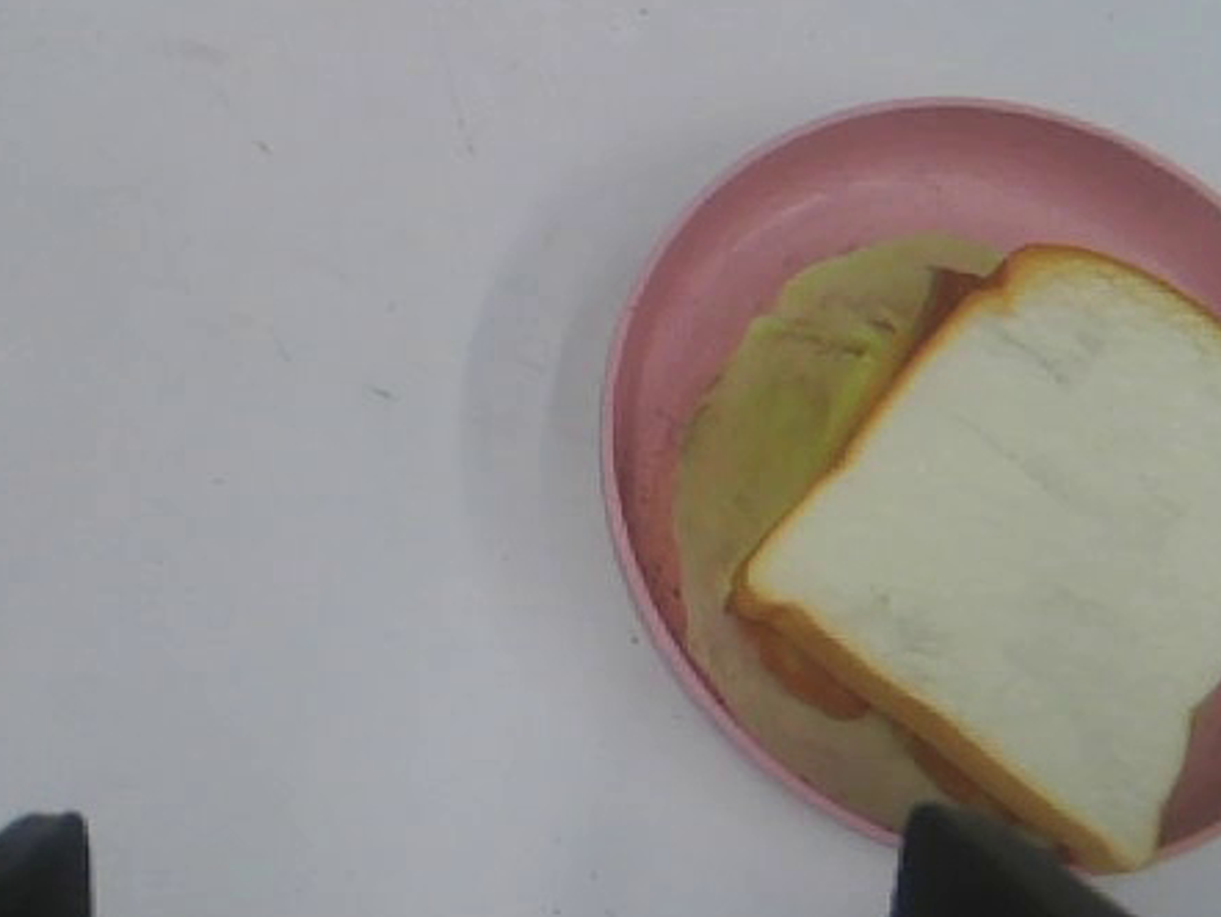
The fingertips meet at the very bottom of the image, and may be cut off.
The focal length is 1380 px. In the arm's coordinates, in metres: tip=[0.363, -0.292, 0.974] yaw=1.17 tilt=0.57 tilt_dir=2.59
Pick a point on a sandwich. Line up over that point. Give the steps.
Sandwich: pixel (1031, 578)
Spot straight below the gripper: (383, 852)
Error right in the picture ~ 0.151 m
Error up in the picture ~ 0.064 m
Picture right, in the arm's axes = (cos(yaw), sin(yaw)) = (cos(1.17), sin(1.17)) = (0.390, 0.921)
Picture up, in the arm's axes = (-sin(yaw), cos(yaw)) = (-0.921, 0.390)
Move = error right * picture right + error up * picture up = 0.151 * (0.390, 0.921) + 0.064 * (-0.921, 0.390) = (0.000, 0.164) m
Goal = tip + move = (0.363, -0.292) + (0.000, 0.164) = (0.363, -0.128) m
Length of the move = sqrt(0.000**2 + 0.164**2) = 0.164 m
Lined up to begin with (within 0.02 m)? 0.164 >= 0.02, so no
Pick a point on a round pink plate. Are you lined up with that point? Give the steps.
Round pink plate: pixel (675, 357)
Spot straight below the gripper: (383, 852)
Error right in the picture ~ 0.079 m
Error up in the picture ~ 0.134 m
Picture right, in the arm's axes = (cos(yaw), sin(yaw)) = (cos(1.17), sin(1.17)) = (0.390, 0.921)
Picture up, in the arm's axes = (-sin(yaw), cos(yaw)) = (-0.921, 0.390)
Move = error right * picture right + error up * picture up = 0.079 * (0.390, 0.921) + 0.134 * (-0.921, 0.390) = (-0.093, 0.125) m
Goal = tip + move = (0.363, -0.292) + (-0.093, 0.125) = (0.270, -0.167) m
Length of the move = sqrt((-0.093)**2 + 0.125**2) = 0.156 m
Lined up (within 0.02 m)? 0.156 >= 0.02, so no
